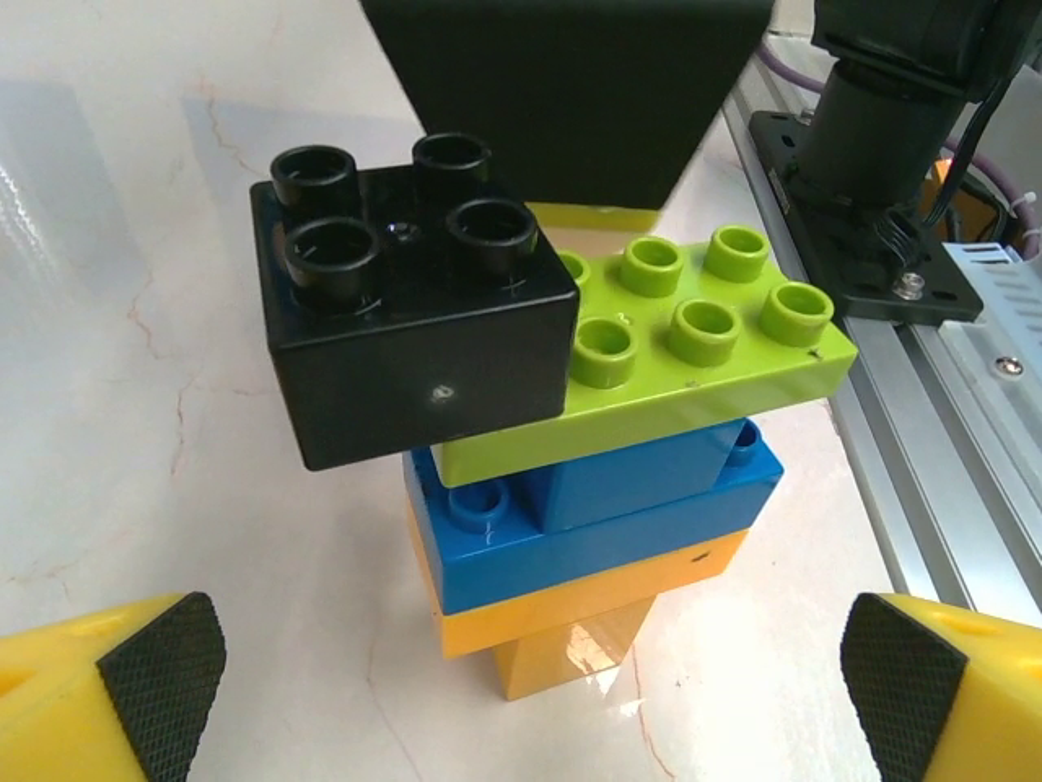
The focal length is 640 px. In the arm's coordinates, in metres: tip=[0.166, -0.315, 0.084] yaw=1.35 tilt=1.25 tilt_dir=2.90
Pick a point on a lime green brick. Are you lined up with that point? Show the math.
Lime green brick: at (699, 352)
Spot straight below the gripper: (510, 776)
Gap right in the picture ≈ 0.020 m
Gap up in the picture ≈ 0.023 m
Picture right, in the arm's axes = (cos(yaw), sin(yaw)) = (cos(1.35), sin(1.35)) = (0.219, 0.976)
Picture up, in the arm's axes = (-sin(yaw), cos(yaw)) = (-0.976, 0.219)
Move = gap right × picture right + gap up × picture up = 0.020 × (0.219, 0.976) + 0.023 × (-0.976, 0.219) = (-0.018, 0.025) m
Goal = tip + move = (0.166, -0.315) + (-0.018, 0.025) = (0.148, -0.290) m
Distance to move = √((-0.018)² + 0.025²) = 0.031 m
Lined up (within 0.02 m)? 0.031 ≥ 0.02, so no
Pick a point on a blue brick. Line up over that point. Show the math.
Blue brick: at (585, 515)
Spot straight below the gripper: (510, 776)
Gap right in the picture ≈ 0.008 m
Gap up in the picture ≈ 0.015 m
Picture right, in the arm's axes = (cos(yaw), sin(yaw)) = (cos(1.35), sin(1.35)) = (0.219, 0.976)
Picture up, in the arm's axes = (-sin(yaw), cos(yaw)) = (-0.976, 0.219)
Move = gap right × picture right + gap up × picture up = 0.008 × (0.219, 0.976) + 0.015 × (-0.976, 0.219) = (-0.013, 0.011) m
Goal = tip + move = (0.166, -0.315) + (-0.013, 0.011) = (0.153, -0.304) m
Distance to move = √((-0.013)² + 0.011²) = 0.017 m
Lined up to begin with (within 0.02 m)? 0.017 < 0.02, so yes
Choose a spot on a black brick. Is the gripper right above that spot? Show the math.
Black brick: at (407, 310)
Spot straight below the gripper: (510, 776)
Gap right in the picture ≈ -0.016 m
Gap up in the picture ≈ 0.008 m
Picture right, in the arm's axes = (cos(yaw), sin(yaw)) = (cos(1.35), sin(1.35)) = (0.219, 0.976)
Picture up, in the arm's axes = (-sin(yaw), cos(yaw)) = (-0.976, 0.219)
Move = gap right × picture right + gap up × picture up = -0.016 × (0.219, 0.976) + 0.008 × (-0.976, 0.219) = (-0.011, -0.014) m
Goal = tip + move = (0.166, -0.315) + (-0.011, -0.014) = (0.155, -0.329) m
Distance to move = √((-0.011)² + (-0.014)²) = 0.018 m
Lined up (within 0.02 m)? 0.018 < 0.02, so yes
